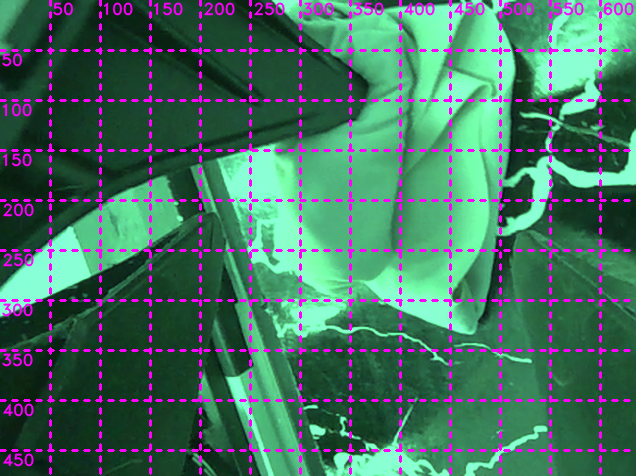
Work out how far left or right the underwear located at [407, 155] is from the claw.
1.4 cm to the right

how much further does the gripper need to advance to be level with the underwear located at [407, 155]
about 3.6 cm

